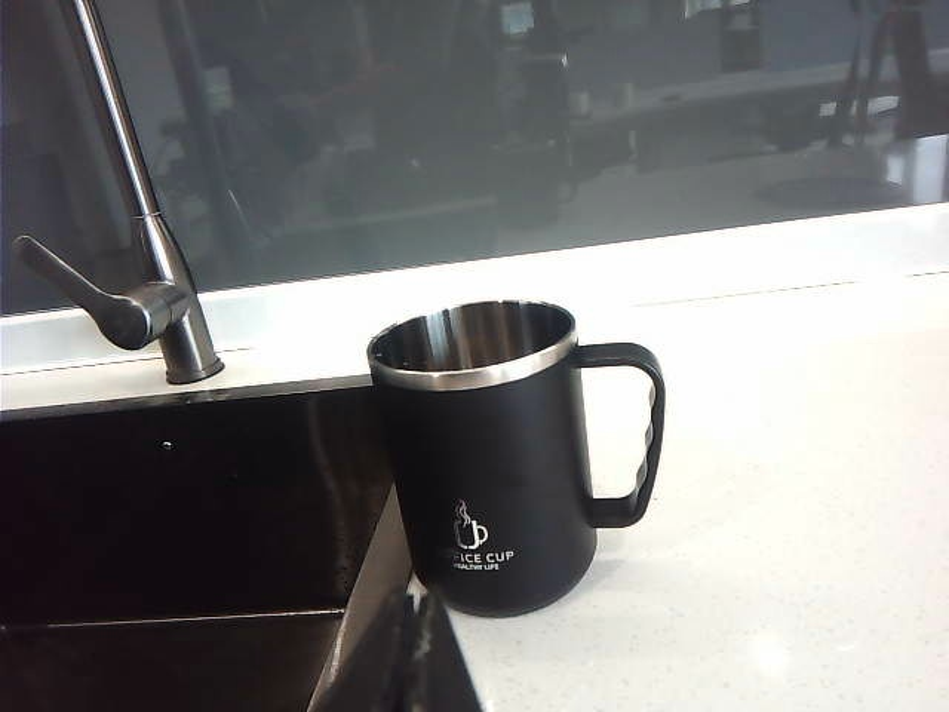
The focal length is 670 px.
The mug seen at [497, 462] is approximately 11 centimetres in width.
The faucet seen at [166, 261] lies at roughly 56 centimetres from the camera.
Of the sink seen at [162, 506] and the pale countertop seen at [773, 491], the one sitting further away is the sink.
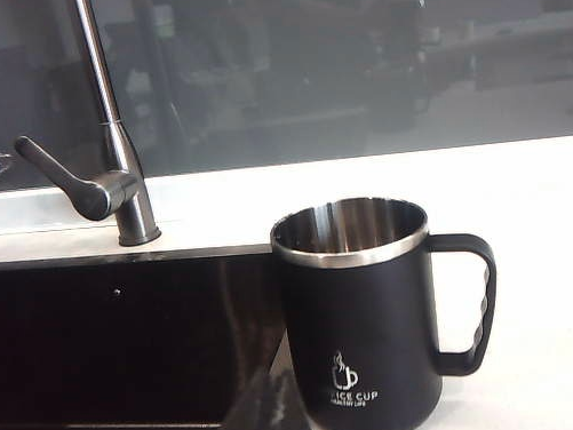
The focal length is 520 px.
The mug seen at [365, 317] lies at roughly 25 centimetres from the camera.
